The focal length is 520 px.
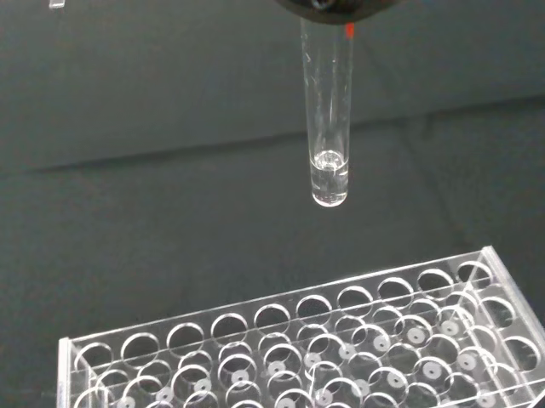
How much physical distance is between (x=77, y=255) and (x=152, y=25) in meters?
0.33

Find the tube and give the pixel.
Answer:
(329, 127)

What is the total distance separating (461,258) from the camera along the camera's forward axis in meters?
0.32

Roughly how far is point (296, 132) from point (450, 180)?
0.15 m

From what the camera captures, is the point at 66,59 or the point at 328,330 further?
the point at 66,59

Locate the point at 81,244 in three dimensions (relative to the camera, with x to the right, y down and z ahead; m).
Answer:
(-0.153, 0.032, 0.415)

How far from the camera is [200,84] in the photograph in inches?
21.55

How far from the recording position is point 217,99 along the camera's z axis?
0.53m

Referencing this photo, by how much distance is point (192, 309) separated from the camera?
374mm

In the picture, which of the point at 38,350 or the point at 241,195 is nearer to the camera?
the point at 38,350

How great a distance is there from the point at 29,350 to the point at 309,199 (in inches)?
9.33

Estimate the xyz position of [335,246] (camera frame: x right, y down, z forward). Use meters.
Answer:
(0.047, 0.032, 0.407)

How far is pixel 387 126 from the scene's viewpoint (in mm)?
496

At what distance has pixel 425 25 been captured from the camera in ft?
1.99

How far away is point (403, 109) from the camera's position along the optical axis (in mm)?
511

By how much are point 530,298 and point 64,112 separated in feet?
1.47

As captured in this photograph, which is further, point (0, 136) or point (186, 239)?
point (0, 136)

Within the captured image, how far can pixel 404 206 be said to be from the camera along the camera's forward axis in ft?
1.41
